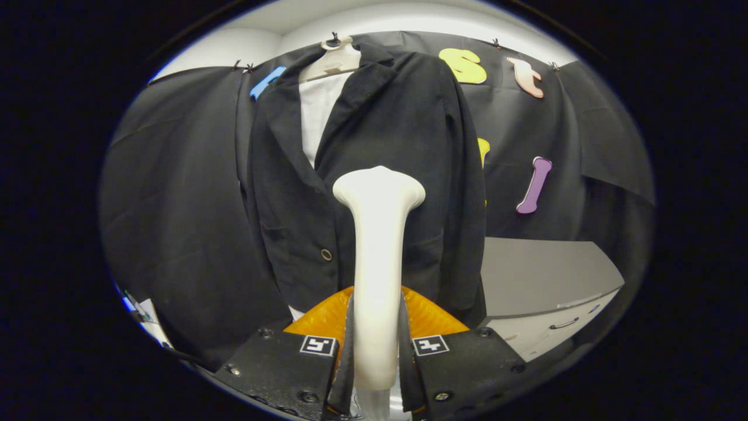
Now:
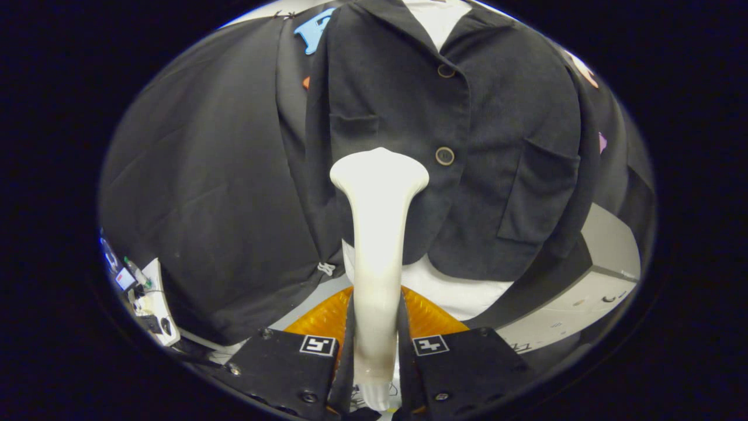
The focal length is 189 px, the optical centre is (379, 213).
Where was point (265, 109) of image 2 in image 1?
[227, 181]
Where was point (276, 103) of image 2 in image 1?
[236, 176]
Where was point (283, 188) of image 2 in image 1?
[249, 252]
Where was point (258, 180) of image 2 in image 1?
[227, 245]
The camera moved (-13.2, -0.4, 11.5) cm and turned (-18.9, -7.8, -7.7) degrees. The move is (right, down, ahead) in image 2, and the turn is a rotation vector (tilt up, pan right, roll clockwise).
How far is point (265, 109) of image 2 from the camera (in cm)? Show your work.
Match in image 1: (227, 181)
Lens distortion: too large to triangulate
Depth by eye ≈ 54.8 cm
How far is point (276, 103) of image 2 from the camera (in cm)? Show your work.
Match in image 1: (236, 176)
Lens distortion: too large to triangulate
Depth by eye ≈ 57.7 cm
